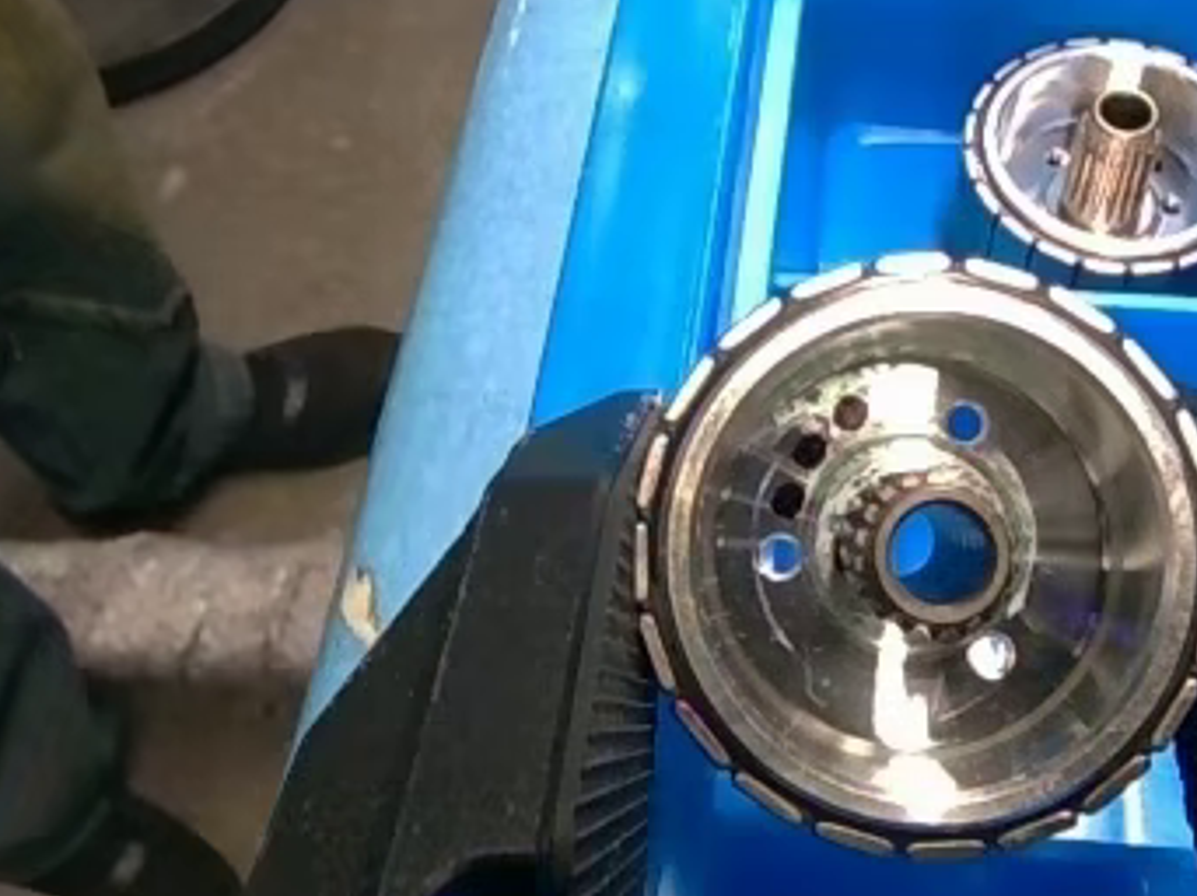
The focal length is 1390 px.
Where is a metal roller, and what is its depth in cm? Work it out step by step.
Position in the image: (925, 505)
Edges: (925, 257), (925, 855)
Apparent span = 855 - 257 = 598 px
True span ≈ 3.6 cm
Depth = focal length × true span / apparent span = 1390 × 3.6 / 598 = 8.4 cm
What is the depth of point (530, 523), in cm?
7.9
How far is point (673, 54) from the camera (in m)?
0.145
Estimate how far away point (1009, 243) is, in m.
0.168
